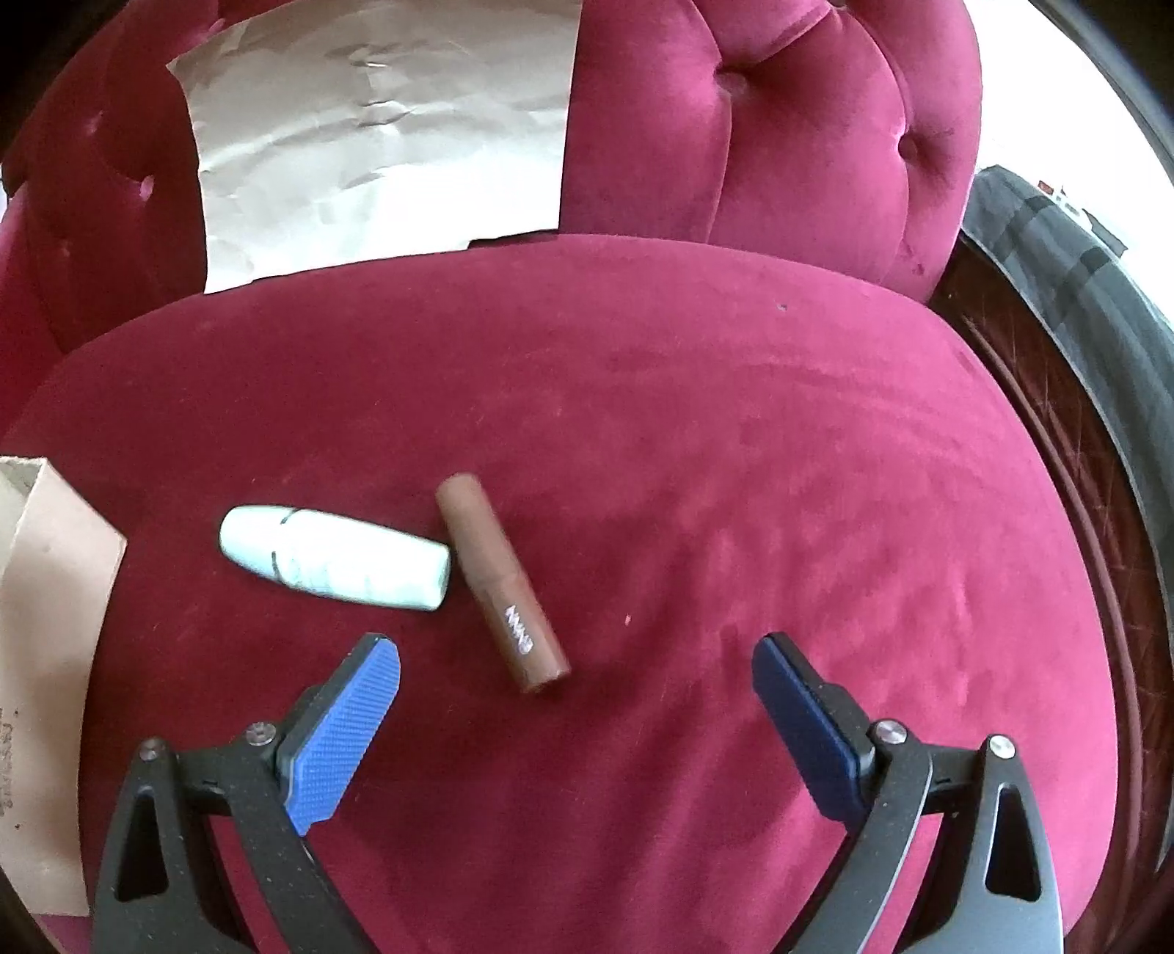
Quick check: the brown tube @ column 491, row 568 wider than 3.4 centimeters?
no
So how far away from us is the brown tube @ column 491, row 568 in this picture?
The depth is 5.2 inches.
